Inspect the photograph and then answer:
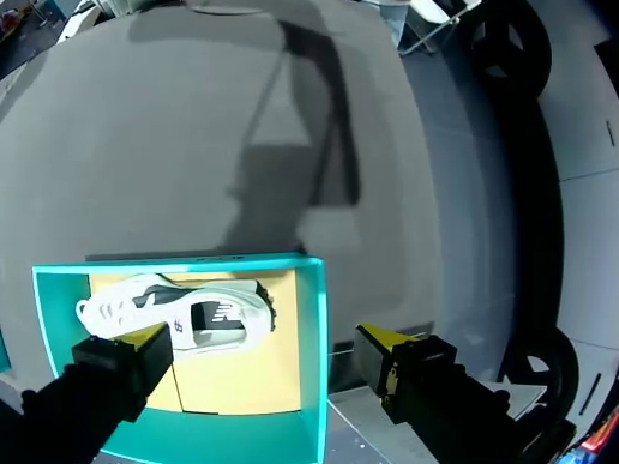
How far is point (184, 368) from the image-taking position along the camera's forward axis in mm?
335

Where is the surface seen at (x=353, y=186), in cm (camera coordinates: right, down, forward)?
(7.4, -7.5, 41.5)

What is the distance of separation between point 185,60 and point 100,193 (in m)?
0.30

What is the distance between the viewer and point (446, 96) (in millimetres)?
1468

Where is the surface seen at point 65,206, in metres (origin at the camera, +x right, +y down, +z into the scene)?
(-0.439, -0.050, 0.300)

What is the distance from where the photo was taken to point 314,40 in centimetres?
41.7

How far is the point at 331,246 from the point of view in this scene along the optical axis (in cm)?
40.1

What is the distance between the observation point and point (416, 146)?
0.45 meters

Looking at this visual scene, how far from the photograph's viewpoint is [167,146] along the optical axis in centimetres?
35.1

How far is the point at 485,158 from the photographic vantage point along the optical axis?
1513 mm

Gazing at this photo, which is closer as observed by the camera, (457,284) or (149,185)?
(149,185)

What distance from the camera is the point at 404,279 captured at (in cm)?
43.0

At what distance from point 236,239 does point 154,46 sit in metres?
0.45

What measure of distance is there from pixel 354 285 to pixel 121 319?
0.35 m

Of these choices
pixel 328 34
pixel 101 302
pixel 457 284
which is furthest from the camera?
pixel 457 284

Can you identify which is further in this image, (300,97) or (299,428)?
(300,97)

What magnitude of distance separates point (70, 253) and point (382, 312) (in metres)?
0.57

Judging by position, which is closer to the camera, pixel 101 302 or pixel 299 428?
pixel 101 302

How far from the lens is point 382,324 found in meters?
0.42

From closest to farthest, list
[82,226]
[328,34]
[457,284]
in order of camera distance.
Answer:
[82,226]
[328,34]
[457,284]

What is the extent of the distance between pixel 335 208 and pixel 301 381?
287 millimetres

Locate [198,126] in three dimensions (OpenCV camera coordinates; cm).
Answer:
(-17.7, -17.6, 36.3)

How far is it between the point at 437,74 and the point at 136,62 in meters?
1.93
